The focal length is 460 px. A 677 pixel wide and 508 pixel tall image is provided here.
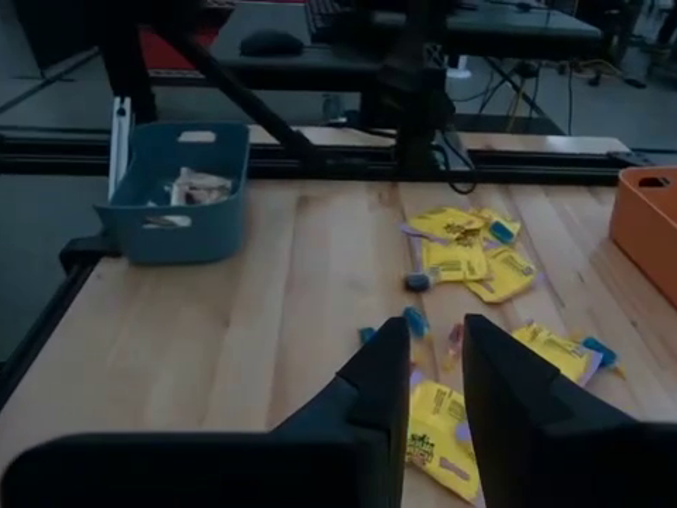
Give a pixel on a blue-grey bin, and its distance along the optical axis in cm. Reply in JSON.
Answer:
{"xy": [179, 191], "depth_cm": 57.5}

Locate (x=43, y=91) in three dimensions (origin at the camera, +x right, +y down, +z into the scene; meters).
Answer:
(-2.011, -1.114, 3.314)

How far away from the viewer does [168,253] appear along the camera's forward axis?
480mm

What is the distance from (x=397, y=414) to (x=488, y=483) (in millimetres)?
25

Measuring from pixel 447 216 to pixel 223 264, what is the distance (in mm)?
268

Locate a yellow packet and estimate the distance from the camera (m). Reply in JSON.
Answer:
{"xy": [436, 438], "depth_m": 0.322}

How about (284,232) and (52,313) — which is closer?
(52,313)

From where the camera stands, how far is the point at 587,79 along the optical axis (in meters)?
3.92

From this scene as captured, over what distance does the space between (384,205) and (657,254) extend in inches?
12.59

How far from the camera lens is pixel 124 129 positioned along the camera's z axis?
57.6 cm

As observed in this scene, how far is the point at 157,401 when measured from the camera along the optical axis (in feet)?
1.20

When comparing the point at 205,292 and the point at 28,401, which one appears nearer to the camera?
the point at 28,401

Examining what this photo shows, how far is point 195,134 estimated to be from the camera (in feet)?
1.97

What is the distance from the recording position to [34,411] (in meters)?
0.36

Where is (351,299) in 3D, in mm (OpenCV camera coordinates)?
(14, 45, 455)

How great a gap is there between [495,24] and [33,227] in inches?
78.28

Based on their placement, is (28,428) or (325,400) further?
(28,428)

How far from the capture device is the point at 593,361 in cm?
37.7

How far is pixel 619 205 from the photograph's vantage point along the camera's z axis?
51.3cm
